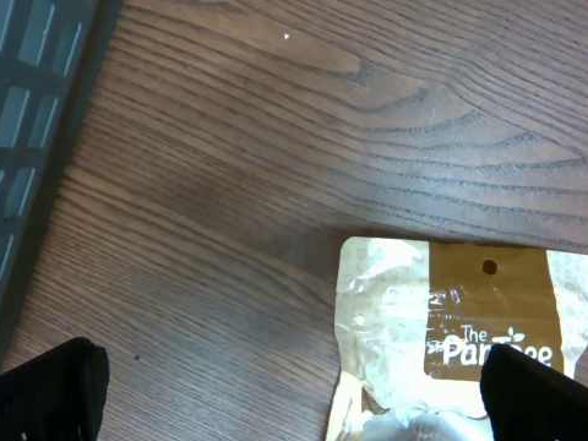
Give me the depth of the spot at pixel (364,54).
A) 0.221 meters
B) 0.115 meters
A
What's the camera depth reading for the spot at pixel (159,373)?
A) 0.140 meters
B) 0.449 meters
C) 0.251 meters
C
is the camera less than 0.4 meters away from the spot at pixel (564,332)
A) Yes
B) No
A
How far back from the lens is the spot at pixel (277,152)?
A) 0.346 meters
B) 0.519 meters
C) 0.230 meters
C
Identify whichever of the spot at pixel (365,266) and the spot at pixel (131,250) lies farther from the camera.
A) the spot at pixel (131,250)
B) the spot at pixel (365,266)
A
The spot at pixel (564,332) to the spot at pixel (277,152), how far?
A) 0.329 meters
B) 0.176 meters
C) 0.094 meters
B
